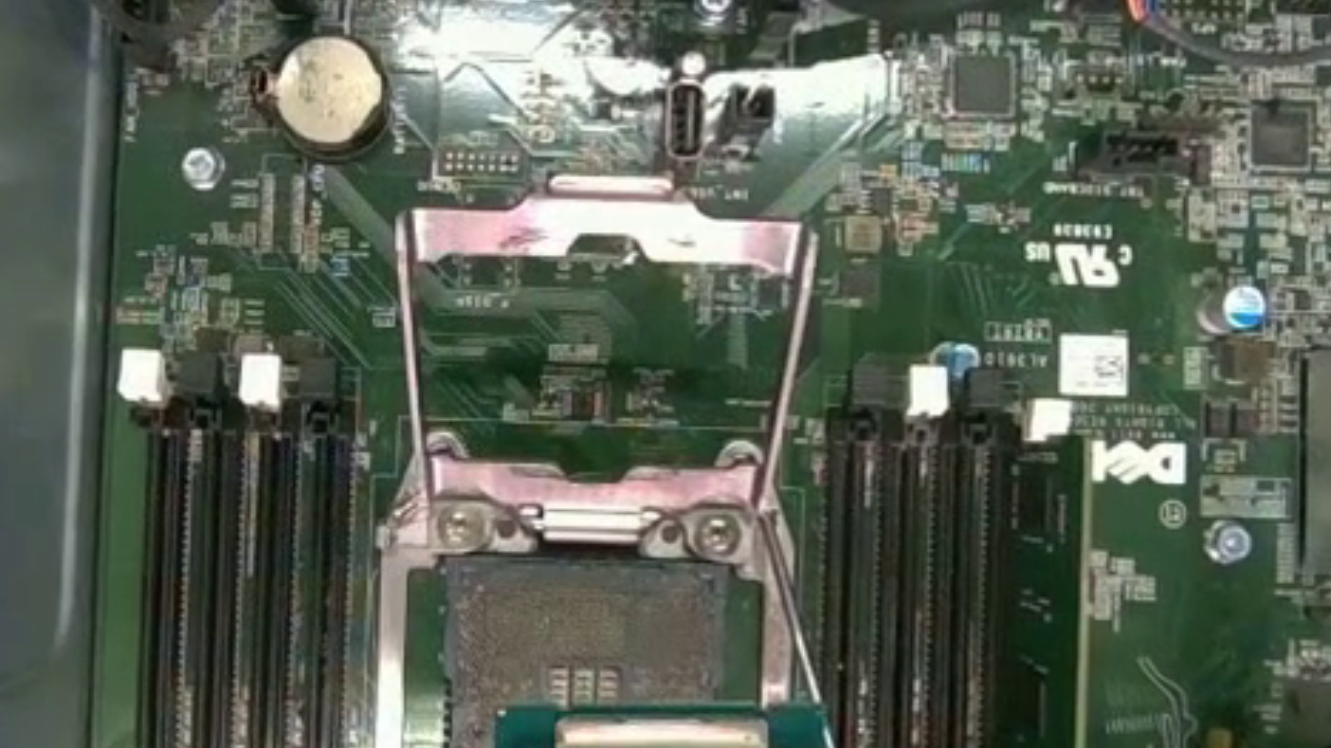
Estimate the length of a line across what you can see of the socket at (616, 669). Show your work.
Physical size ~ 5.8 cm
Edges: (445, 669), (760, 669)
Size in pixels = 760 - 445 = 315 px
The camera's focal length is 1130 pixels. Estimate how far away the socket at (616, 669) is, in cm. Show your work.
Depth = focal length * physical size / size in pixels = 1130 * 5.8 / 315 = 20.8 cm
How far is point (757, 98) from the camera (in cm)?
20.8
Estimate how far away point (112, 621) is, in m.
0.207
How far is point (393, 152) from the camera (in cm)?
21.3
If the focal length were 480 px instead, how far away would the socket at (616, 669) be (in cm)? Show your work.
Depth = focal length * physical size / size in pixels = 480 * 5.8 / 315 = 8.8 cm
